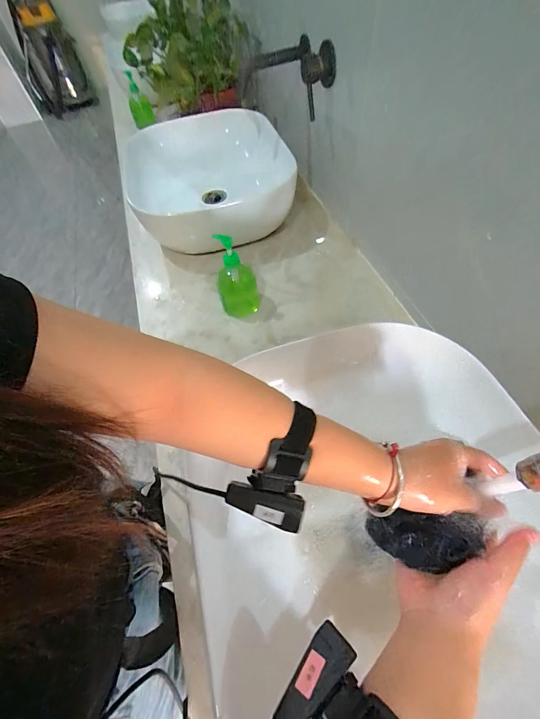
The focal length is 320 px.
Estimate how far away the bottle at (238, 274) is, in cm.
61.4
